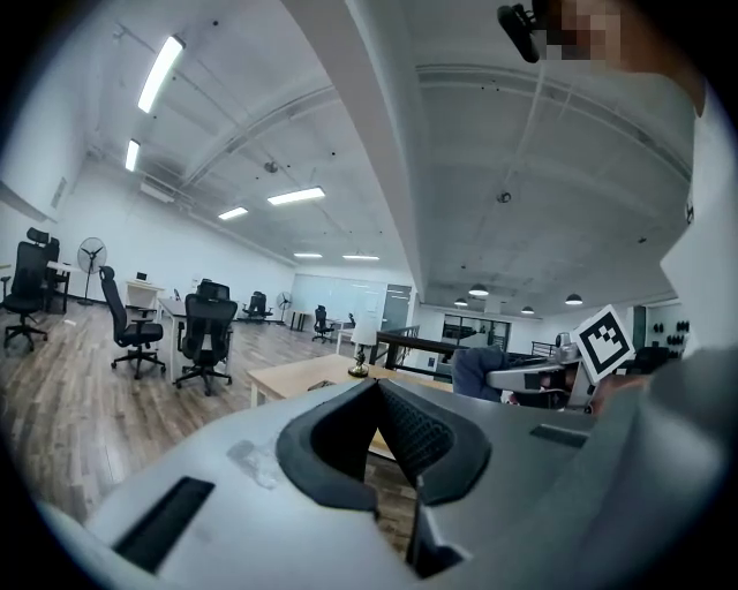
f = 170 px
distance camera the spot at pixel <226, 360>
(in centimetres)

168

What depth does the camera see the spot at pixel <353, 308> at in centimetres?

593

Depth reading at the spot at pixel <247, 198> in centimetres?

365

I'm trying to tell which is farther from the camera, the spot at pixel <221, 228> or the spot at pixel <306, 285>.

spot at pixel <306, 285>

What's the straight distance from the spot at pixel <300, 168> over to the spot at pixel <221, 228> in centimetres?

315

